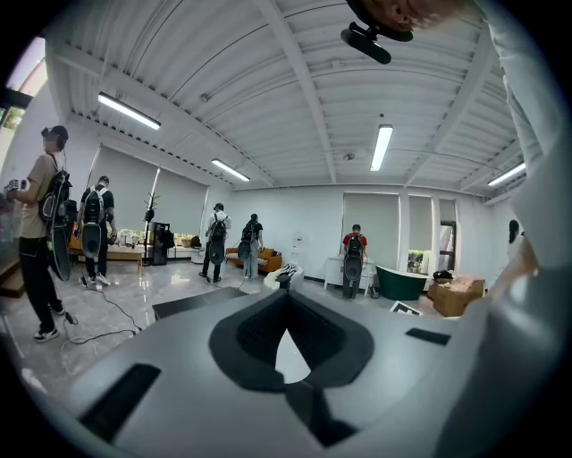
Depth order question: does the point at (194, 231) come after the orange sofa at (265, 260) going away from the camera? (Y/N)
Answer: Y
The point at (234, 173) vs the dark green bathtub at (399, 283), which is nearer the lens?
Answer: the dark green bathtub at (399, 283)
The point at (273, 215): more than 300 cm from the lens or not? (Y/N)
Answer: Y
